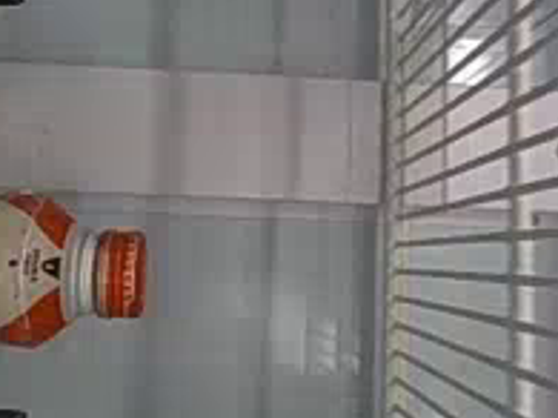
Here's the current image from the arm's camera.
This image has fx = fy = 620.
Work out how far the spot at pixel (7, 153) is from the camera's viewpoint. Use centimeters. 39.3 cm
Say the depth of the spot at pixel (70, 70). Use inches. 15.8 in
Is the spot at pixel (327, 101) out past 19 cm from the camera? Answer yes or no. Yes
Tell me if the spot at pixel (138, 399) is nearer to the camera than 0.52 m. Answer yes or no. Yes
